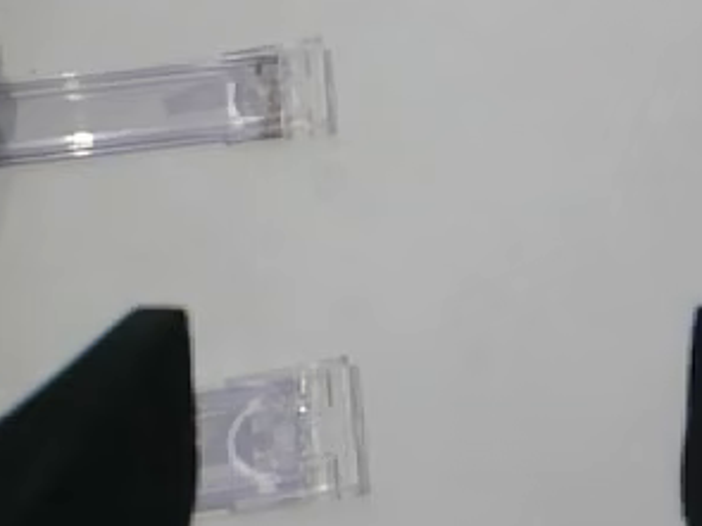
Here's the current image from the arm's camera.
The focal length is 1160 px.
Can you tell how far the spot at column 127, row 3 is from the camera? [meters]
0.417 m.
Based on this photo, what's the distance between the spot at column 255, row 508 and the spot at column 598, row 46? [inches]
7.8 in.
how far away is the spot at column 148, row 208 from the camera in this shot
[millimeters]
370 mm.
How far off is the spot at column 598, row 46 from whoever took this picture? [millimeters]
400 mm.
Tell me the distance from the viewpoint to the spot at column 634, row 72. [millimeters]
393 mm.
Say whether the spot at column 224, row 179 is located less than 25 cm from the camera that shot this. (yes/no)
No.
